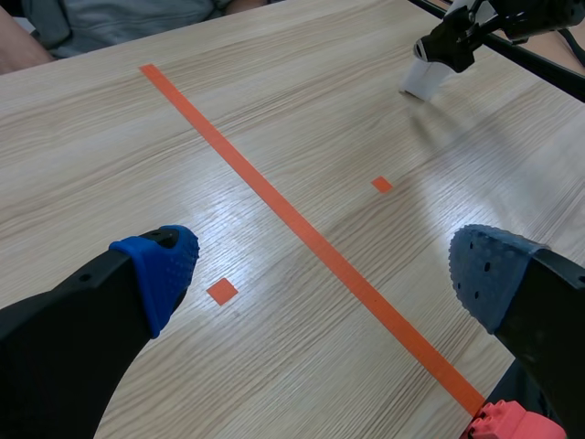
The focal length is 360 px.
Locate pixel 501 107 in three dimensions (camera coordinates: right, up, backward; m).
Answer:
(0.300, 0.175, -0.519)

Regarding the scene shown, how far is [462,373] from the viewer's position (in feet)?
0.977

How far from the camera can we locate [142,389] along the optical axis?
0.857 ft

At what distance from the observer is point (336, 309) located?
0.315m

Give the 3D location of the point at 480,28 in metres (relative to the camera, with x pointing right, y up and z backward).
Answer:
(0.207, 0.223, -0.398)

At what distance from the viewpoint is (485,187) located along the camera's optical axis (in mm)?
425

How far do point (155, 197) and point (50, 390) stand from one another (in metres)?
0.311

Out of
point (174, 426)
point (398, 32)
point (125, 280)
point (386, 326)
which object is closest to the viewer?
point (125, 280)

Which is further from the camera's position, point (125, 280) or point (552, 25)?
point (552, 25)

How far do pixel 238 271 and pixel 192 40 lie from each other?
0.373 meters

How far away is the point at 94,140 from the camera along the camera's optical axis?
38.6 centimetres

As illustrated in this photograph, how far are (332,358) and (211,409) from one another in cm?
10.0

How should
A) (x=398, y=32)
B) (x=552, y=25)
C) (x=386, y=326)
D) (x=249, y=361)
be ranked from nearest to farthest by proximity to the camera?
(x=249, y=361) < (x=386, y=326) < (x=552, y=25) < (x=398, y=32)

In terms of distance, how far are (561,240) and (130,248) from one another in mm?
453

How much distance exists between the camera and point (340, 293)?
0.325 metres

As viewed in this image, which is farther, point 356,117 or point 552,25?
point 356,117

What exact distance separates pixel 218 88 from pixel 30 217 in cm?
26.1

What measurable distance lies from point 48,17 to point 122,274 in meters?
0.703

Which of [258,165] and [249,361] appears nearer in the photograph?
[249,361]

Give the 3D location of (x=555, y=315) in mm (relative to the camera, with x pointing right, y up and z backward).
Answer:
(60, -20, -81)

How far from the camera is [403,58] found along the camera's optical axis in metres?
0.558

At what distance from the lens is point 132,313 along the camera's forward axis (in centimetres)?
8.8

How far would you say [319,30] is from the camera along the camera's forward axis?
0.571 metres
